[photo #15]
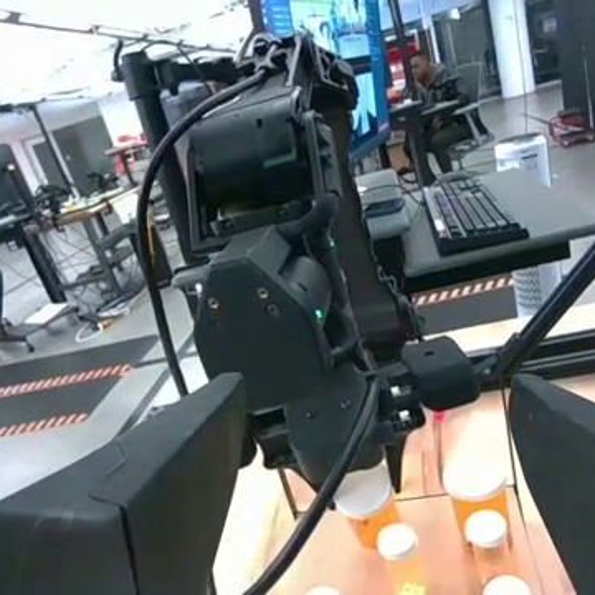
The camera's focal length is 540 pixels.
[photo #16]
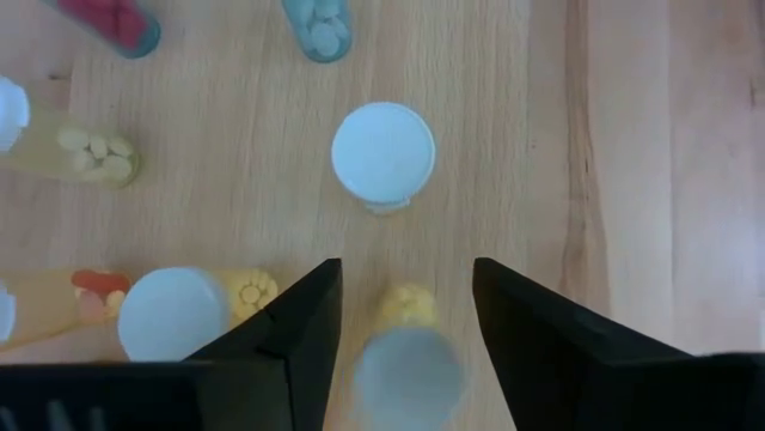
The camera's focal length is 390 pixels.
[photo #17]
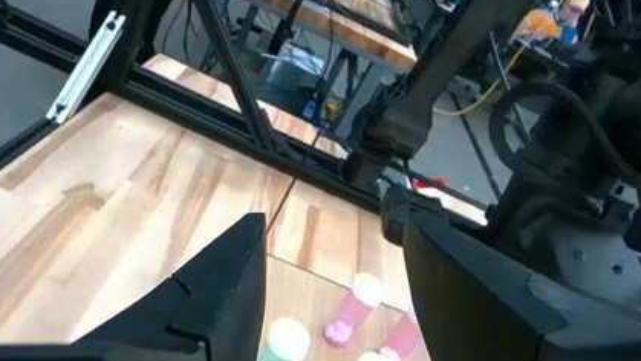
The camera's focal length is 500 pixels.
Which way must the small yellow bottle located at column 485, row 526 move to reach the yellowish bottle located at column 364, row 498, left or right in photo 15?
Left
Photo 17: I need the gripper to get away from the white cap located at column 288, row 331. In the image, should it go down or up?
Up
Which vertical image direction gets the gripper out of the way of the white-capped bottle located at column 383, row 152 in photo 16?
Down
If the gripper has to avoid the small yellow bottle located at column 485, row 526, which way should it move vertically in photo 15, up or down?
Up
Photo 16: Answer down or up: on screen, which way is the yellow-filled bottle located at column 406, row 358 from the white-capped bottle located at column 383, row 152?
Down
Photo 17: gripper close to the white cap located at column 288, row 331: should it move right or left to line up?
Left
